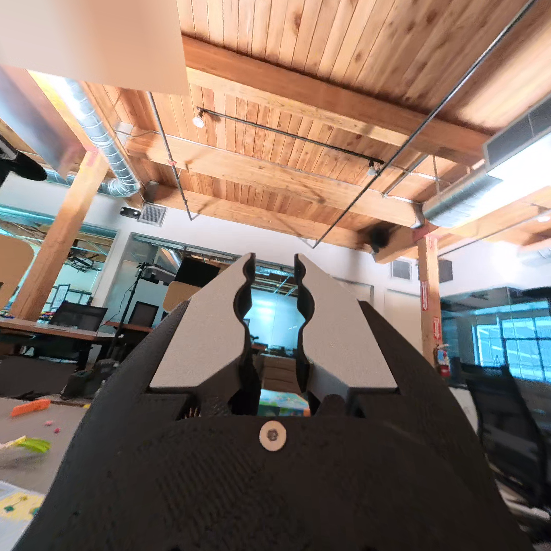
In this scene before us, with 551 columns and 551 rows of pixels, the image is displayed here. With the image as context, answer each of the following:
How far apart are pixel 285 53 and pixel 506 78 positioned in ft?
6.49

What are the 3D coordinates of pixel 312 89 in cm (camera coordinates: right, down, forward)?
(35.1, -178.5, 222.1)

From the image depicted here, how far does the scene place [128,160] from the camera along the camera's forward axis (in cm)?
284.3

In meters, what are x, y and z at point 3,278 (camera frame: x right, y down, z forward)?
(-0.731, 0.007, 0.621)

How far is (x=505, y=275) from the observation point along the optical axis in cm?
370.7

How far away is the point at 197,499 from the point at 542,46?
330.8 centimetres

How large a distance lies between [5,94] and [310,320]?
3.39 metres

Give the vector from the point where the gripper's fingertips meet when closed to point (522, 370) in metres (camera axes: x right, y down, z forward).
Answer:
(4.563, 1.779, 4.123)

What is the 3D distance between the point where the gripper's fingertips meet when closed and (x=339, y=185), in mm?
3761

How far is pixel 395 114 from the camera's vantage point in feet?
7.66

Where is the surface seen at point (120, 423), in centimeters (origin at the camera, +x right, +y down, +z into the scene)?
(-3.8, 3.6, 5.6)

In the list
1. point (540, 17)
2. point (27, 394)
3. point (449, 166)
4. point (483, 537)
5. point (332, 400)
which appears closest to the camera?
point (483, 537)

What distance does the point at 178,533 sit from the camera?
0.126 ft

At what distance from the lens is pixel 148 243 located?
4.30m

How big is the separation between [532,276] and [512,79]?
10.576 ft

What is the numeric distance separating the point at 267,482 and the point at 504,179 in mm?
3010

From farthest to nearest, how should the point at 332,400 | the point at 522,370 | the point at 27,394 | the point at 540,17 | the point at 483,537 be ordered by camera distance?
the point at 522,370 → the point at 540,17 → the point at 27,394 → the point at 332,400 → the point at 483,537

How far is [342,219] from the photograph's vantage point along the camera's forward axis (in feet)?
14.63

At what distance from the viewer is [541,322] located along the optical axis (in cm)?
418.0

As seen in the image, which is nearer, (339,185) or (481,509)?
(481,509)

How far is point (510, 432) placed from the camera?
137.1cm

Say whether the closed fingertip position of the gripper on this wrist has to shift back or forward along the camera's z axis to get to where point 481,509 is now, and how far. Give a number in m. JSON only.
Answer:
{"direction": "back", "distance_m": 0.111}

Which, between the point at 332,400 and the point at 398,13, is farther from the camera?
the point at 398,13

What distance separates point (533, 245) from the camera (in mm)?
3599

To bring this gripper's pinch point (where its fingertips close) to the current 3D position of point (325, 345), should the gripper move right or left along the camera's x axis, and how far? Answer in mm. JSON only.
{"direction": "right", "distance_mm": 17}

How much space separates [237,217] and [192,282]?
284.4cm

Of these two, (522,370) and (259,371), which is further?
(522,370)
